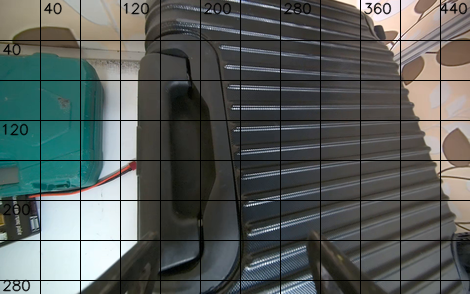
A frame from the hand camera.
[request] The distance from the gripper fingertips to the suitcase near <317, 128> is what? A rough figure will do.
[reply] 14 cm
